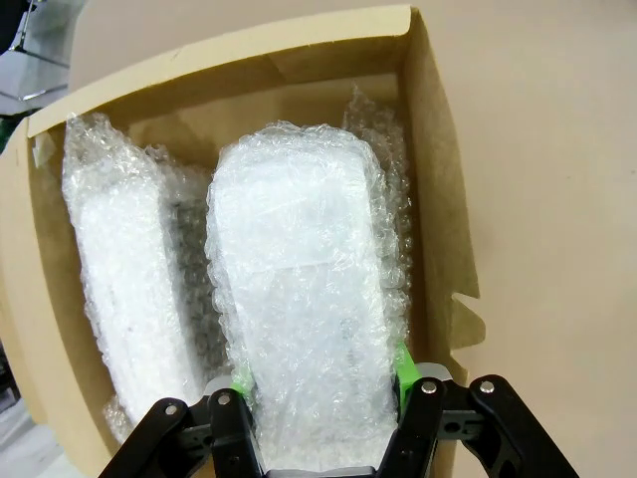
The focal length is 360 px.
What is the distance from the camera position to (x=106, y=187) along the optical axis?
0.445 ft

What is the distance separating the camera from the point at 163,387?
151 millimetres

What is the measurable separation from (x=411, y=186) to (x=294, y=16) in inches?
4.89

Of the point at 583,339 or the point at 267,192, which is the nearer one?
the point at 267,192

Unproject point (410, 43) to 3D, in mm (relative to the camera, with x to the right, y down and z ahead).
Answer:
(32, -73, 115)

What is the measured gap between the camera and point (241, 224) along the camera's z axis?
0.337 ft

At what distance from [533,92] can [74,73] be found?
1.058 feet

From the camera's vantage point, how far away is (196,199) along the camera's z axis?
0.17 meters

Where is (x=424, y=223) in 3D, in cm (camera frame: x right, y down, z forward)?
(5.2, -1.1, 17.7)

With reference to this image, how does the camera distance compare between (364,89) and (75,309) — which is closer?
(75,309)

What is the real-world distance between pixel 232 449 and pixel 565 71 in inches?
10.03

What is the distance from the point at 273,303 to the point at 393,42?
0.10 meters

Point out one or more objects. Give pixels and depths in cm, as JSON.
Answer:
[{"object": "wrapped clock", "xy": [294, 289], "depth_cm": 10.5}]

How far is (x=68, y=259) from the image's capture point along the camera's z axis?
15.5 cm

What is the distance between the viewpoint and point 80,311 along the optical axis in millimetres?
159

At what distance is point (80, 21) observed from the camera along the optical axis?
0.20 m

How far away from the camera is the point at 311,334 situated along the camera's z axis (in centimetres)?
10.8

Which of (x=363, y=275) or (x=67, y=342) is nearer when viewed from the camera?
(x=363, y=275)
